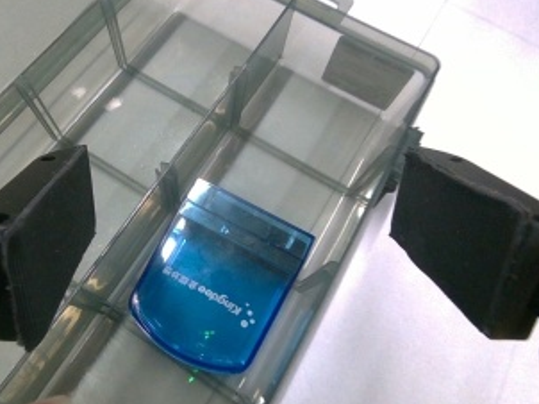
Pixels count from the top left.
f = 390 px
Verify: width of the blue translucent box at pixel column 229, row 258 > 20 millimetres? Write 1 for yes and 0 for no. 1
